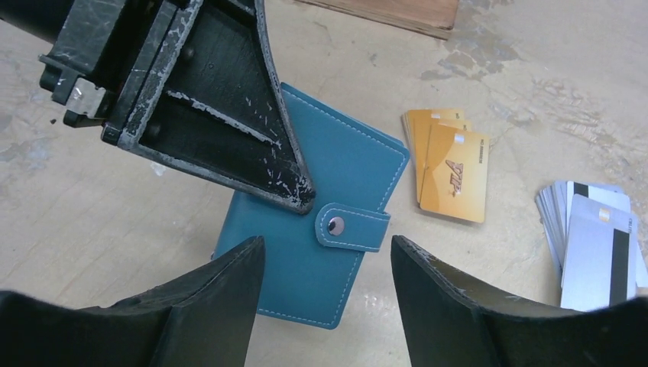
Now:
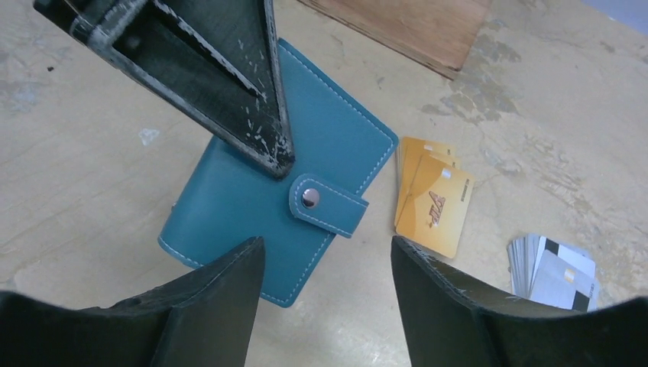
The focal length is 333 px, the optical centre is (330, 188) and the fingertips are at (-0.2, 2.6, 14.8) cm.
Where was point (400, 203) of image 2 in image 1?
[419, 179]
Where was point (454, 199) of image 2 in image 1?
[472, 162]
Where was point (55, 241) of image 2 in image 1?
[100, 285]
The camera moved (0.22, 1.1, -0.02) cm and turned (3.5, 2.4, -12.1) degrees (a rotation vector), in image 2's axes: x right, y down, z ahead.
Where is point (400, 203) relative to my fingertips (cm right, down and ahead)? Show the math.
Same point in image 1: (419, 179)
Lens distortion: small
With the camera's turn undone = (419, 179) rotated by (-3.5, -2.4, 12.1) degrees = (402, 216)
Parallax in y = 216 - 203 = 13 px
Pixels from centre = 216 - 188 = 28 px
Depth = (focal length · move down - pixels from centre · move ahead) / parallax = (333 · 1.1 - 28 · (-0.02)) / 13 = (366.3 - (-0.56)) / 13 = 366.86 / 13 = 28.2 cm
Right of the camera = (x - centre x) · depth / focal length = (400 - 330) · 28.2 / 333 = 5.9 cm
Down from the camera = (y - centre y) · depth / focal length = (203 - 188) · 28.2 / 333 = 1.3 cm
From the fingertips = (right, down, depth) - fingertips = (5.9, 1.3, 28.2) - (-0.2, 2.6, 14.8) = (6.1, -1.3, 13.4) cm
Between the fingers? no
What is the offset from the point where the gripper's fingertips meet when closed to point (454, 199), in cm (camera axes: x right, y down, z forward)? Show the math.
Same point in image 1: (472, 162)
Lens distortion: small
With the camera's turn undone = (472, 162) rotated by (-3.5, -2.4, 12.1) degrees = (456, 211)
Parallax in y = 211 - 199 = 12 px
Pixels from centre = 211 - 188 = 23 px
Depth = (focal length · move down - pixels from centre · move ahead) / parallax = (333 · 1.1 - 23 · (-0.02)) / 12 = (366.3 - (-0.46)) / 12 = 366.76 / 12 = 30.6 cm
Right of the camera = (x - centre x) · depth / focal length = (454 - 330) · 30.6 / 333 = 11.4 cm
Down from the camera = (y - centre y) · depth / focal length = (199 - 188) · 30.6 / 333 = 1.0 cm
From the fingertips = (right, down, depth) - fingertips = (11.4, 1.0, 30.6) - (-0.2, 2.6, 14.8) = (11.6, -1.6, 15.8) cm
Between the fingers? no
